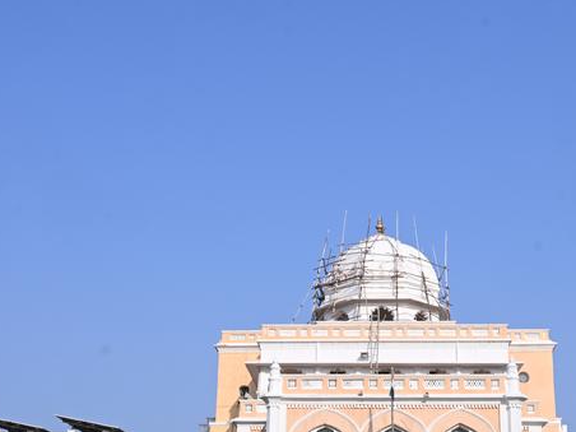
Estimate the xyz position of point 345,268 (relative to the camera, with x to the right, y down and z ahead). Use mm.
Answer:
(2555, 2304, 46188)

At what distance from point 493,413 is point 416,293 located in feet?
50.1

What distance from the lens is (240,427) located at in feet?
120

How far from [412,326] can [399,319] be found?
2629 mm

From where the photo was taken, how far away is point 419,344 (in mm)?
39896

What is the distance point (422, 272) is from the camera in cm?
4639

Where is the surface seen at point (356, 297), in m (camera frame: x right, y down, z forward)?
(2.87, 3.43, 44.16)

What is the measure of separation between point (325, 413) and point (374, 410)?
1370 mm

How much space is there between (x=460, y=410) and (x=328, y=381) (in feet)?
12.7

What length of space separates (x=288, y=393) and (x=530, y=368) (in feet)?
48.5

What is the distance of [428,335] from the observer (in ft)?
132

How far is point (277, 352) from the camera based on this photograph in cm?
4133

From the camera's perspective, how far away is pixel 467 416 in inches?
1162

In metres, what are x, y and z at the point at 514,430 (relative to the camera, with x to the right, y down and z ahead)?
(6.34, 6.01, 29.18)

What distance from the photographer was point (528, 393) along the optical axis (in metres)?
40.8

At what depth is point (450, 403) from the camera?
97.2 feet

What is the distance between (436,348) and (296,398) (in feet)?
36.5

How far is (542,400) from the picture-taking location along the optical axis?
133ft
